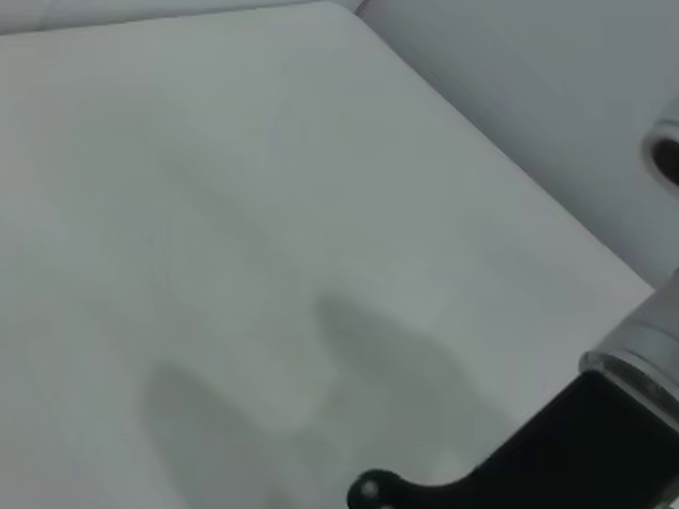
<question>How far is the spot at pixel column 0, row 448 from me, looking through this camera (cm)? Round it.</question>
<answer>approx. 40 centimeters</answer>
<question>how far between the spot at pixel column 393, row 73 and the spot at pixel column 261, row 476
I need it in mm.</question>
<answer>approx. 478 millimeters</answer>
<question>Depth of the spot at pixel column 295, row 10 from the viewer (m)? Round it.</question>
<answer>approx. 0.86 meters</answer>
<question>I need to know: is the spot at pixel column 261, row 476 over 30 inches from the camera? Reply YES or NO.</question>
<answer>NO</answer>
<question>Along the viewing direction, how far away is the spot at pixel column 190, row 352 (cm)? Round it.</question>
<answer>approx. 50 centimeters</answer>
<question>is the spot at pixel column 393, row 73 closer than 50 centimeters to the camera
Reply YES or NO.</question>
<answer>NO</answer>
